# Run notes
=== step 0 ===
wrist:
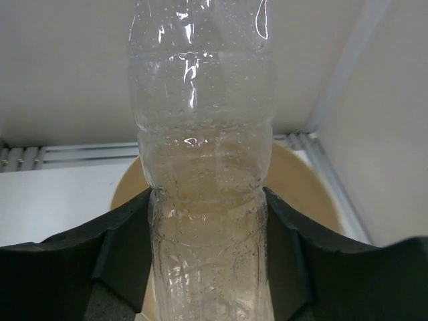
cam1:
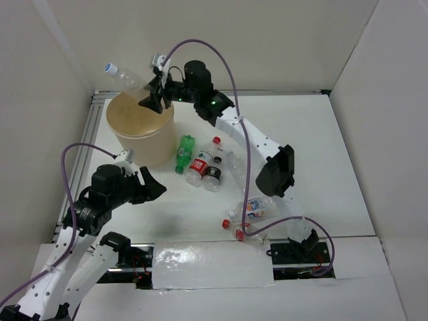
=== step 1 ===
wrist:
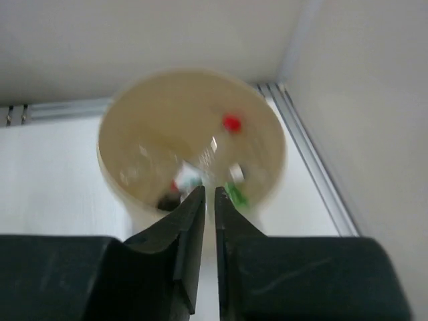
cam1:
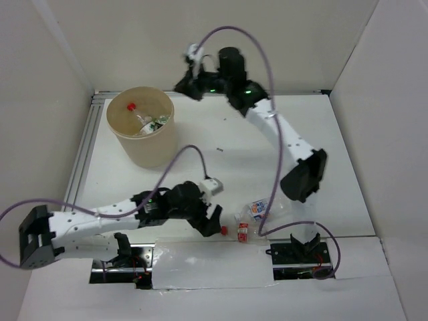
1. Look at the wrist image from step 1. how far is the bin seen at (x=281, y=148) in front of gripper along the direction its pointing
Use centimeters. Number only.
15.3
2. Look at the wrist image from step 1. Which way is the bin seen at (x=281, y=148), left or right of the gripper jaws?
right
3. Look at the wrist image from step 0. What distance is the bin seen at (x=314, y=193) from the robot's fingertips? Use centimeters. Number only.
19.5
